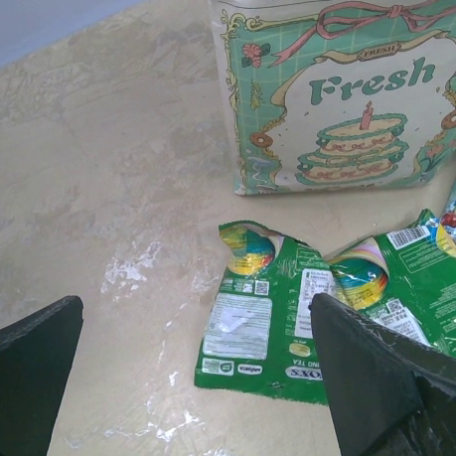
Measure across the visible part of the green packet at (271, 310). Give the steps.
Physical size ≈ 14.7 cm
Edge pixels: (259, 393), (282, 235)
Size in pixels = sqrt((282 - 259)^2 + (393 - 235)^2) = 160 px
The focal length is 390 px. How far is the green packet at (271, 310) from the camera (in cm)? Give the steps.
Depth = focal length * physical size / size in pixels = 390 * 14.7 / 160 = 35.8 cm
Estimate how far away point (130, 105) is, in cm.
47.5
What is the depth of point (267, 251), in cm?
34.5
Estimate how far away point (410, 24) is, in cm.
21.3
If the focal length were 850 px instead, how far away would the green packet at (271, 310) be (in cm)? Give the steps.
Depth = focal length * physical size / size in pixels = 850 * 14.7 / 160 = 78.1 cm
